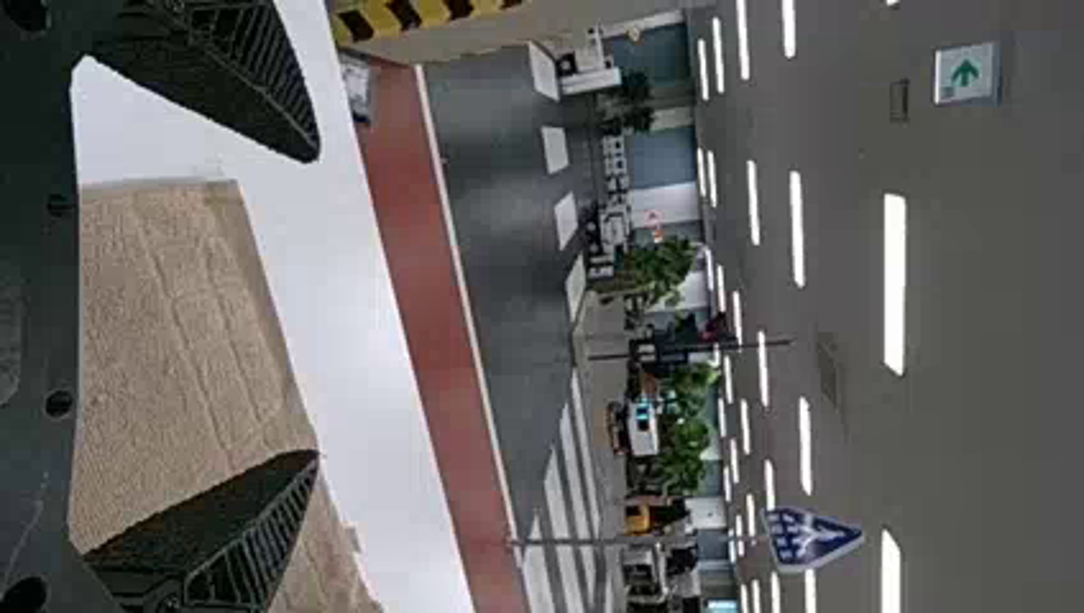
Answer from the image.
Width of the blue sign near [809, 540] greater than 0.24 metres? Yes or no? yes
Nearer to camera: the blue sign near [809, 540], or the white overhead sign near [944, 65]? the white overhead sign
